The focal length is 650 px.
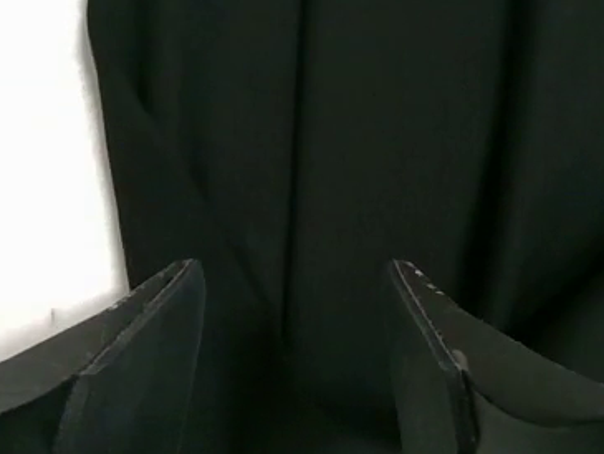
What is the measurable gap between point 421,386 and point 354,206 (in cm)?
10.2

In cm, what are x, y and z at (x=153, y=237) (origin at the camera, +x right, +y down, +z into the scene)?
(-4.1, 0.3, 17.7)

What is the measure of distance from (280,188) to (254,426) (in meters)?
0.071

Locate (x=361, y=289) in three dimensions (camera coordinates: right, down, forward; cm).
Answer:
(1.9, 1.9, 20.2)

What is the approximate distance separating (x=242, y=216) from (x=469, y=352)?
0.348 feet

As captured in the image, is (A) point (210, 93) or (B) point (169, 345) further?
(A) point (210, 93)

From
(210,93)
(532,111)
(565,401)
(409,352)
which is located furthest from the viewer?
(532,111)

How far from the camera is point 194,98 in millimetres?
177

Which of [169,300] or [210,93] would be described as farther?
[210,93]

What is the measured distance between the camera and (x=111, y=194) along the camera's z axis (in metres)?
0.178

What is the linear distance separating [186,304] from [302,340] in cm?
6.5

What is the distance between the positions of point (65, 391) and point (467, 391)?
4.7 cm

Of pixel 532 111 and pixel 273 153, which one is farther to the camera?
pixel 532 111

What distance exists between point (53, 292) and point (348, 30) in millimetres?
114

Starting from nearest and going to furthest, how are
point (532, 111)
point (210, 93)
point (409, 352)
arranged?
point (409, 352)
point (210, 93)
point (532, 111)

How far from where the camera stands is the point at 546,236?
0.752 ft

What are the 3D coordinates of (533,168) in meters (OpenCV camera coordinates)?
(0.081, -0.020, 0.222)

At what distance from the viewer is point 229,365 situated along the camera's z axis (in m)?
0.189

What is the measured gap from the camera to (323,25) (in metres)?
0.191

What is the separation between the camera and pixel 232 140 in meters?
0.183

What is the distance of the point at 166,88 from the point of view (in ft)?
0.567

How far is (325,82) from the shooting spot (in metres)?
0.192

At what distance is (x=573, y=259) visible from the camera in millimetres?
236
